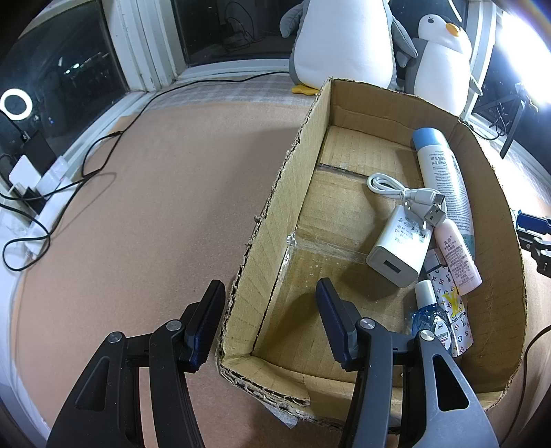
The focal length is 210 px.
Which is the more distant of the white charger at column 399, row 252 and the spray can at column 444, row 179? spray can
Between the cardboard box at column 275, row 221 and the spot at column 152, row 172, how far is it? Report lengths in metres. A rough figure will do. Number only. 0.18
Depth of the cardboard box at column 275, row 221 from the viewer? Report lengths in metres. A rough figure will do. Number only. 0.10
